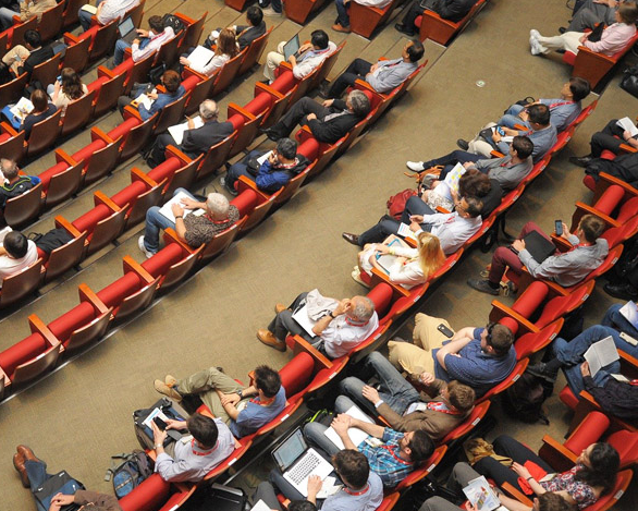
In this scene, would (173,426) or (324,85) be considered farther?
(324,85)

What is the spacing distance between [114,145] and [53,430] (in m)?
2.13

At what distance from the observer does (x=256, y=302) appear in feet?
16.8

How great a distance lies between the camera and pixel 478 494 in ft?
12.6

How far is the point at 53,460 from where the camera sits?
4340mm

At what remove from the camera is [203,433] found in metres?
3.71

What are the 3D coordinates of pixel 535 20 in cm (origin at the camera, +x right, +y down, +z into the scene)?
(204, -222, 724)

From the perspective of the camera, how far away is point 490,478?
4119mm

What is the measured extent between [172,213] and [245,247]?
1.89ft

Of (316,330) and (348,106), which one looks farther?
(348,106)

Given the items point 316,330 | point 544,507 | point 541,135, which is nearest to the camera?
point 544,507

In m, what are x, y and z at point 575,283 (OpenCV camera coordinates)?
(1.60, 0.18, 4.76)

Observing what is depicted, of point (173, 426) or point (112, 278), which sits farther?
point (112, 278)

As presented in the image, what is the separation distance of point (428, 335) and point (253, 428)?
122cm

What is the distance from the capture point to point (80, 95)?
6.02m

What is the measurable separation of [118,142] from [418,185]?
2.22 metres

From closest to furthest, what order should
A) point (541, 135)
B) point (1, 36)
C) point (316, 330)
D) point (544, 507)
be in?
point (544, 507), point (316, 330), point (541, 135), point (1, 36)

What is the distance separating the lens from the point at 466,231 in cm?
496

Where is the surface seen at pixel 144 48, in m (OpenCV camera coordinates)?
(-1.46, -1.73, 6.44)

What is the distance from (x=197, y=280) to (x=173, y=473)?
1.67m

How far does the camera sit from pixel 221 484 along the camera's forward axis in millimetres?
4308

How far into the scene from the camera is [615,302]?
201 inches

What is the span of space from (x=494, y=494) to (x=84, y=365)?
8.28 ft
